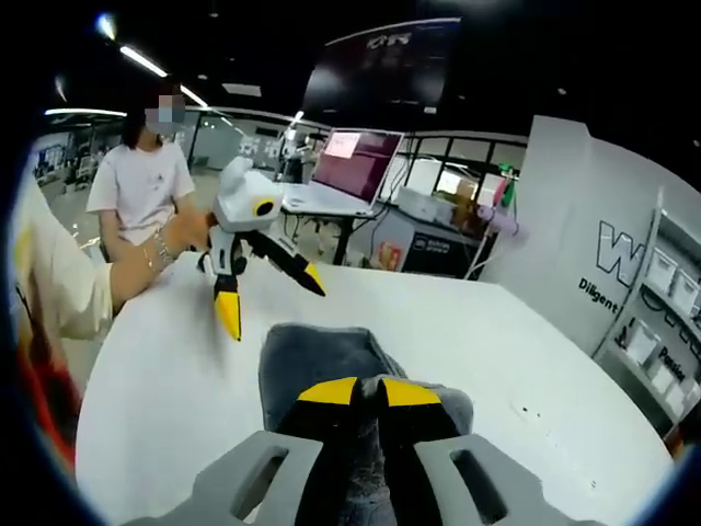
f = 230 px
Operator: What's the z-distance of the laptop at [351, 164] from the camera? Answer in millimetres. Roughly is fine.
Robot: 672 millimetres.
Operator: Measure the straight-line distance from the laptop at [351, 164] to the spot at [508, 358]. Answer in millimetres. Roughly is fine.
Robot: 684 millimetres.
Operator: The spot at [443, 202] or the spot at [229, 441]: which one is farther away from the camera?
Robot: The spot at [443, 202].
